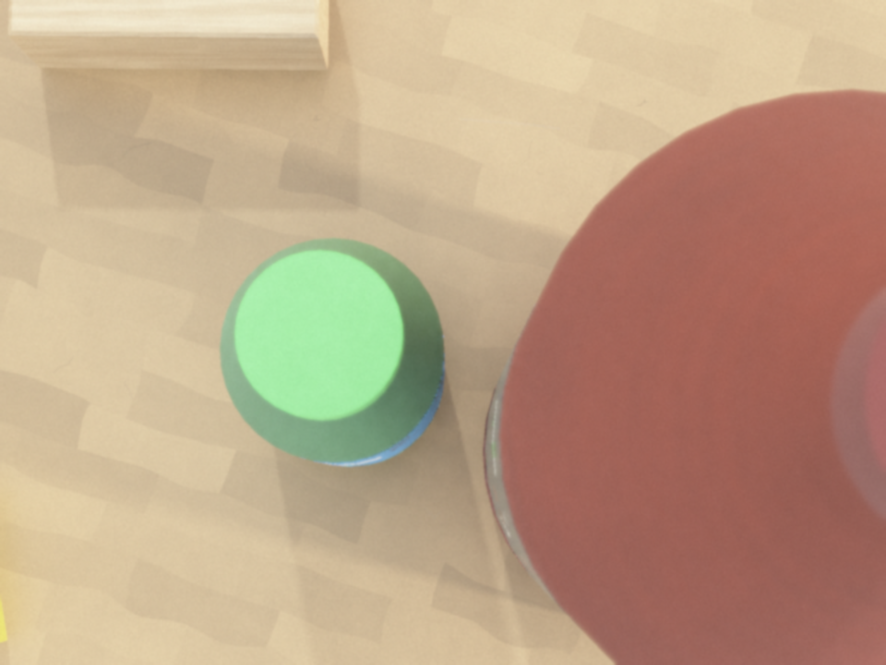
how far between point (176, 578) and the bottle at (334, 353)
[cm] Roughly is fine. Return JSON.
=> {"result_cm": 15}
How distant is point (280, 125) from point (813, 371)? [cm] Roughly is fine. Return JSON.
=> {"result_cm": 31}
From the camera, how far is the bottle at (334, 353)? [cm] Roughly is fine. Return JSON.
=> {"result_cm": 36}
Can you tell how far point (62, 26) is from the camera? [cm] Roughly is fine. Return JSON.
=> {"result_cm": 46}
Work out how much farther point (176, 578) lies from the camera than point (813, 371) does. [cm] Roughly is fine. Return JSON.
=> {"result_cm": 28}
Is the distance from the camera to point (553, 520) smaller than the distance from the camera to point (369, 368)? Return JSON.
=> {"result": true}
Check: point (795, 511) nearer than 10 cm to camera? Return JSON.
=> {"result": false}
More than 20 cm between the camera and point (280, 125)? Return JSON.
=> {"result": true}
